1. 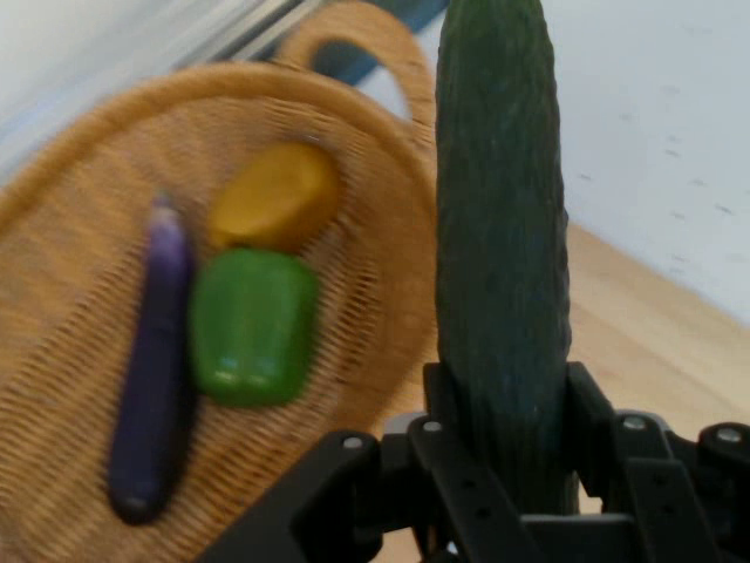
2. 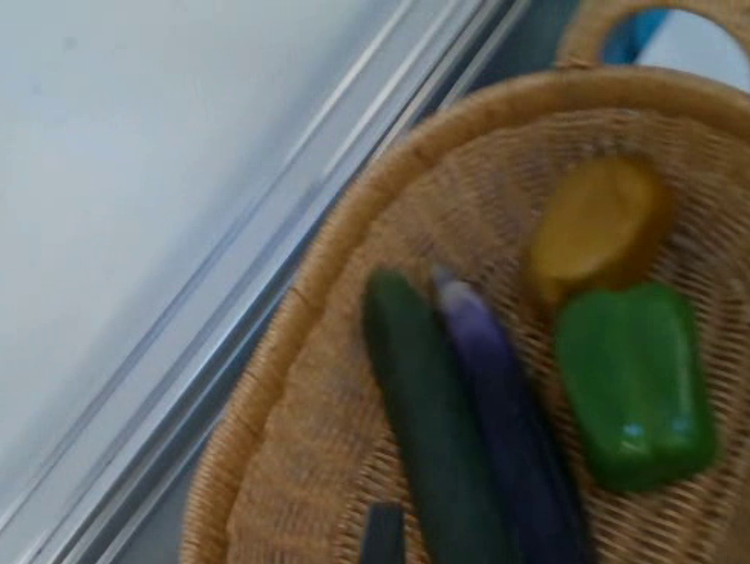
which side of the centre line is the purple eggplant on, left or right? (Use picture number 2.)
Right
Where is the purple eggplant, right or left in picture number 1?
Left
